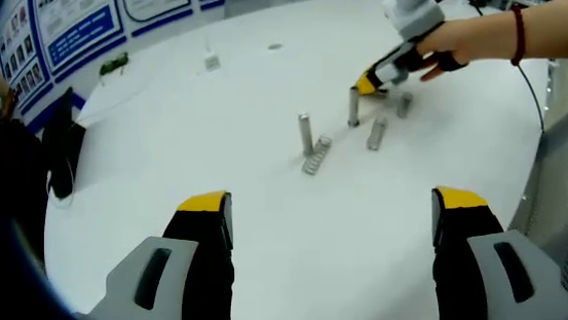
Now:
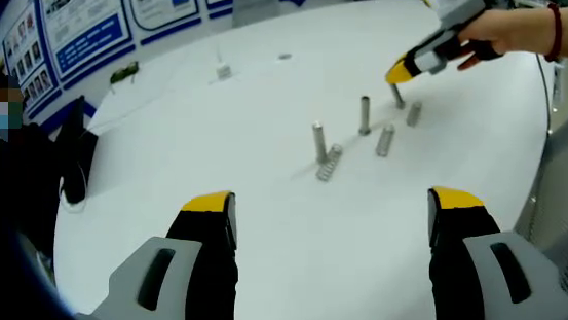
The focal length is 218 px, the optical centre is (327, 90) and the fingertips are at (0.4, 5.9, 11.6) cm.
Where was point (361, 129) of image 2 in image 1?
[350, 120]
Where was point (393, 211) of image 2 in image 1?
[386, 207]
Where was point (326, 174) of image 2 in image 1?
[313, 167]
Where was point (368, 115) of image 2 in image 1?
[357, 107]
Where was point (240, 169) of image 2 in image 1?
[229, 163]
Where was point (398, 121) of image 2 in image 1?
[388, 114]
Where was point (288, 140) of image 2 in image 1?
[274, 132]
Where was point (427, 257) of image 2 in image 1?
[430, 256]
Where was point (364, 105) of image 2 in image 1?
[353, 96]
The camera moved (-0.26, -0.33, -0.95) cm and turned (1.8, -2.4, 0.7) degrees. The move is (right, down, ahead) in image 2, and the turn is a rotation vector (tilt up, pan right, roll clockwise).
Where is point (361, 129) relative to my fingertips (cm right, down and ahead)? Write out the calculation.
In image 1: (350, 120)
Lens distortion: small
With the camera's turn undone = (350, 120) rotated by (-1.8, 2.4, -0.7) degrees = (360, 127)
Disparity in y = 127 - 129 = -2 px, too small to triangulate
Estimated depth ≈ 30.2 cm
Right of the camera = (x - centre x) × depth / focal length = (361 - 327) × 30.2 / 218 = 4.7 cm
Down from the camera = (y - centre y) × depth / focal length = (129 - 90) × 30.2 / 218 = 5.4 cm
Offset = (right, down, depth) - fingertips = (4.7, 5.4, 30.2) - (0.4, 5.9, 11.6) = (4.3, -0.5, 18.6) cm
Would closing now pinch that exact spot? no
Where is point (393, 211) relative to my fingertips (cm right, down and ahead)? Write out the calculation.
In image 1: (386, 207)
Lens distortion: too large to triangulate
Estimated depth ≈ 19.5 cm
Right of the camera ≈ 6.9 cm
Down from the camera ≈ 12.6 cm
Offset = (right, down, depth) - fingertips = (6.9, 12.6, 19.5) - (0.4, 5.9, 11.6) = (6.5, 6.7, 7.9) cm
Would closing now pinch that exact spot? no
